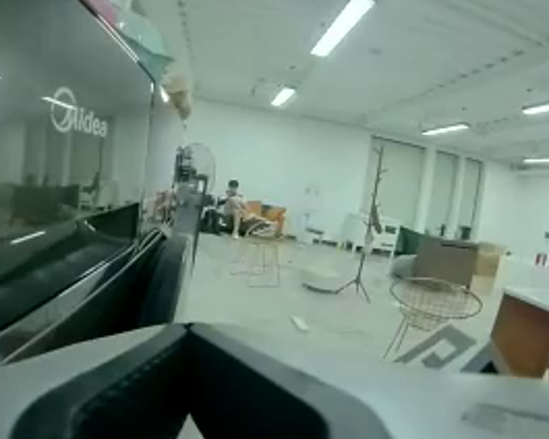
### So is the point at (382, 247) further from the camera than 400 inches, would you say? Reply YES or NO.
NO

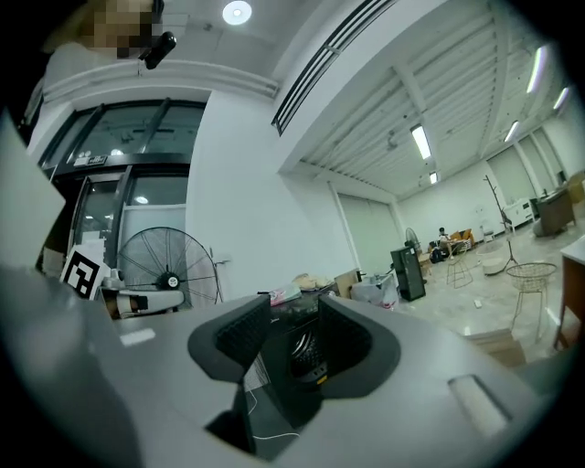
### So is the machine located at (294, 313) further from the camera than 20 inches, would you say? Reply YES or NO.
YES

